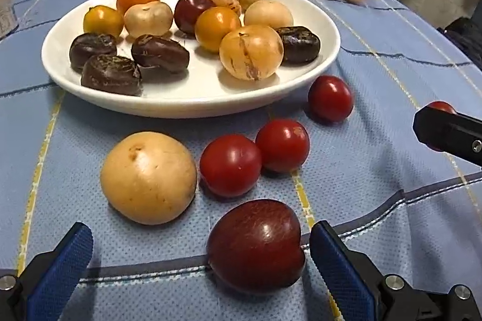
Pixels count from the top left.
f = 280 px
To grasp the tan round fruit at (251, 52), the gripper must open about 42 millimeters.
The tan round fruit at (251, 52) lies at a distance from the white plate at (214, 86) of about 40 millimeters.
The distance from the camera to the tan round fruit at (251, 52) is 165 millimeters.
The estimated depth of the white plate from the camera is 193 millimeters.
